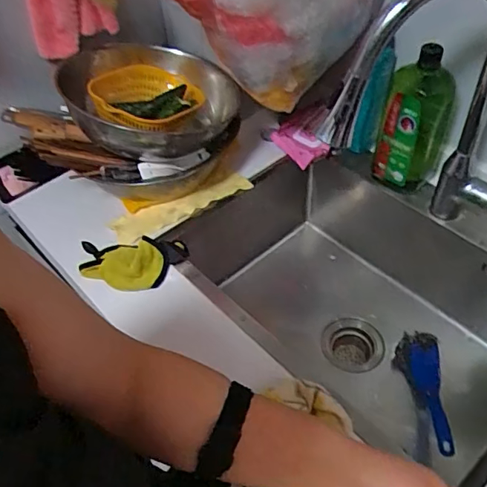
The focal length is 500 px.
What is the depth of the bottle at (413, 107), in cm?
81.1
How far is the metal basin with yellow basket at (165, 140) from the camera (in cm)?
87.3
